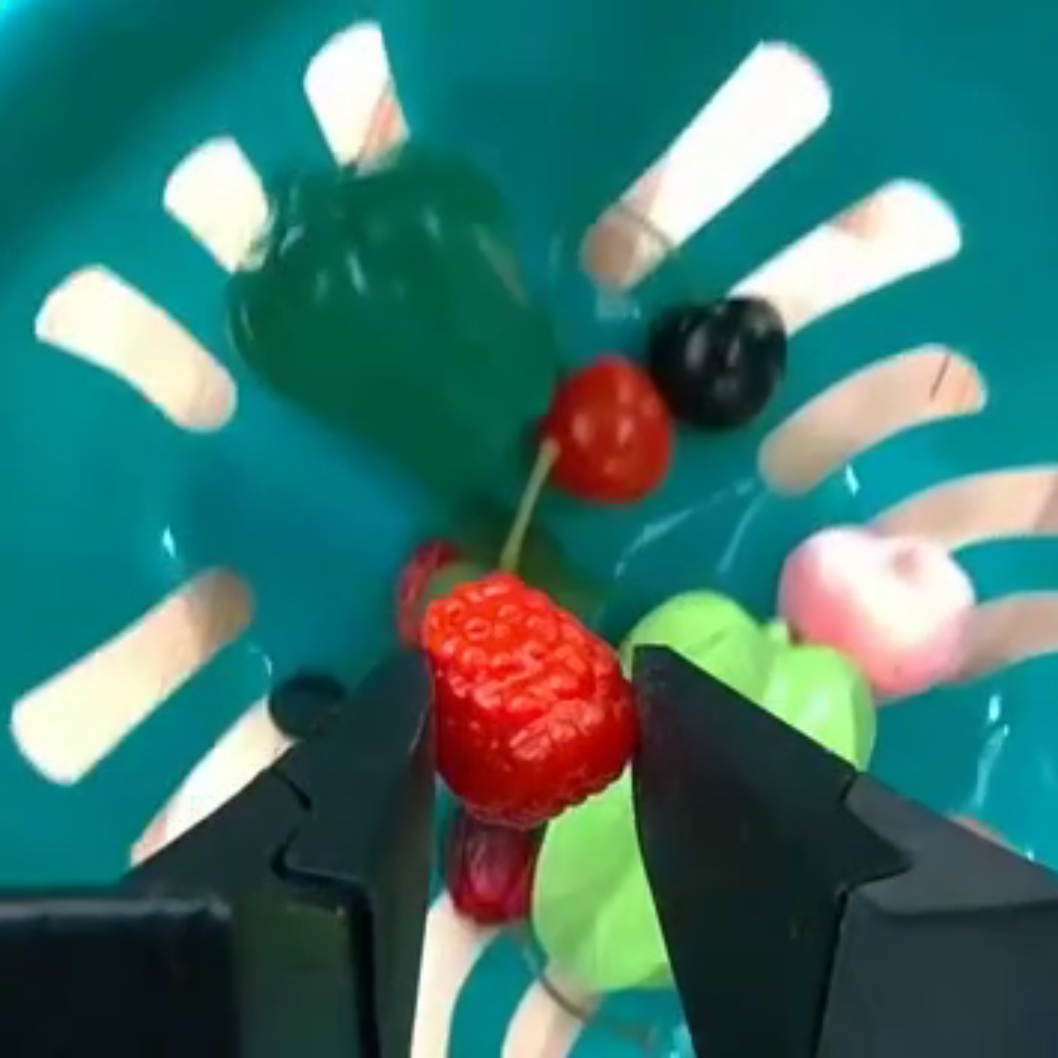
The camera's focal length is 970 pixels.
If the left half of the photo were blacked out, could you still see the black berry?
yes
If this were one lens of a stereo pair, which would show the larger disparity between left and right images: the red strawberry at pixel column 529, row 695 or the black berry?
the red strawberry
Would choosing the red strawberry at pixel column 529, row 695 be an error if the request was for whichever of the red strawberry at pixel column 529, row 695 and the black berry is further right in the image?
yes
